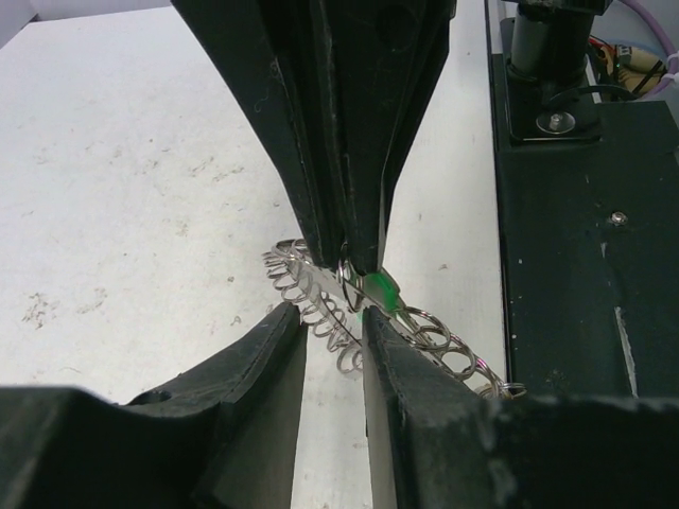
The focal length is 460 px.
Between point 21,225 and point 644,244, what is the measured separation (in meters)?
0.517

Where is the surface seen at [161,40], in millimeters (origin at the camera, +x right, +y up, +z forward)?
(-238, 286, 617)

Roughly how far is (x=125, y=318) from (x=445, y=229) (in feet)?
0.805

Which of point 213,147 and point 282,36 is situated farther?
point 213,147

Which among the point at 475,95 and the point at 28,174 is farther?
the point at 28,174

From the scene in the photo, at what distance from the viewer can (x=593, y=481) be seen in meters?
0.029

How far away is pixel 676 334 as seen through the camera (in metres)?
0.260

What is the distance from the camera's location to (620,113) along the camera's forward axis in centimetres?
37.7

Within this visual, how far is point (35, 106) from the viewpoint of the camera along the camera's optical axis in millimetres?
569

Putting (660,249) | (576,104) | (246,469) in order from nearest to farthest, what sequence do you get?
(246,469), (660,249), (576,104)

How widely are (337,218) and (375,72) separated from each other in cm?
4.8

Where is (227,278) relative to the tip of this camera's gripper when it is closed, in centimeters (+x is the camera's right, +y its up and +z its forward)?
(-8.1, 0.1, 19.7)

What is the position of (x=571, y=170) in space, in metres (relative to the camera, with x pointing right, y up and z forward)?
(0.178, 0.065, 0.349)

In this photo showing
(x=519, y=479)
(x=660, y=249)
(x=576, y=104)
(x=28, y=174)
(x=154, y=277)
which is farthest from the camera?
(x=28, y=174)

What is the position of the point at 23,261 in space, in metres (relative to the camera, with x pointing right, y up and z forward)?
(-0.275, -0.006, 0.399)

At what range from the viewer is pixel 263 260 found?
35.0cm

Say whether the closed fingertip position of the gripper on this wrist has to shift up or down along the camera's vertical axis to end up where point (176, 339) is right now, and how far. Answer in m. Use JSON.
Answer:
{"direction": "down", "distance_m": 0.041}

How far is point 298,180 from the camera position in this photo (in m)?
0.123

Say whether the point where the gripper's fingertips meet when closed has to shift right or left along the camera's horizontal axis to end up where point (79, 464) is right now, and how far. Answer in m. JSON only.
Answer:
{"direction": "left", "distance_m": 0.017}

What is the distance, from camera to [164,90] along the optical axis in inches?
21.04

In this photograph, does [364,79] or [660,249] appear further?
[660,249]

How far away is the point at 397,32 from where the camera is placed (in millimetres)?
90

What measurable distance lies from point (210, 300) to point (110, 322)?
0.077m

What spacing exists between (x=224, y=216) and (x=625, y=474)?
379 millimetres

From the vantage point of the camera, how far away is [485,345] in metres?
0.279

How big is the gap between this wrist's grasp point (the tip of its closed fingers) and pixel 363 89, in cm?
7.4

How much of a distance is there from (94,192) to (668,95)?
52.0 cm
